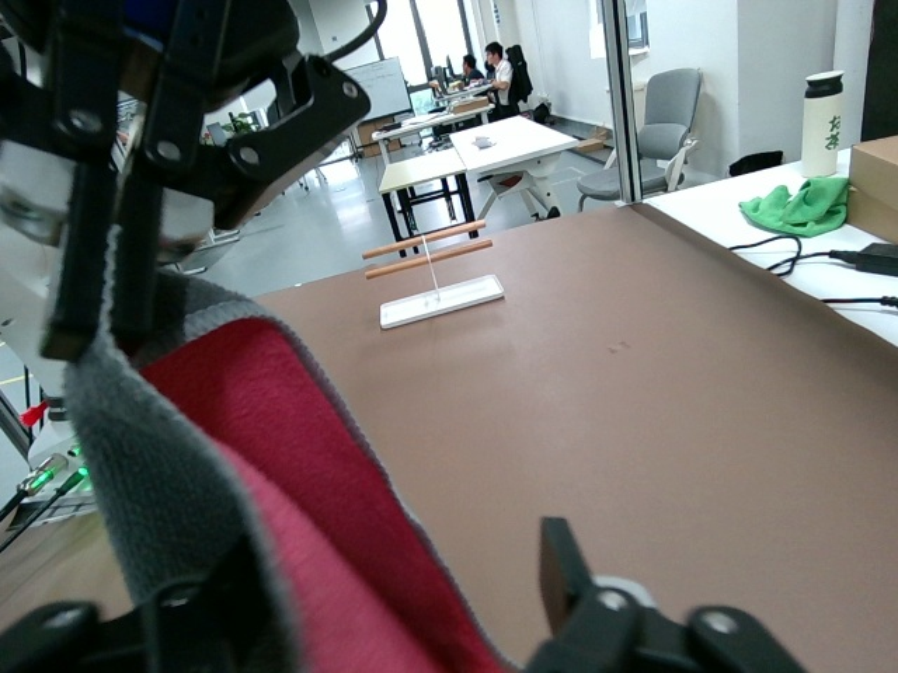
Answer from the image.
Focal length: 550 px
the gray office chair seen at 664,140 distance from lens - 276.8cm
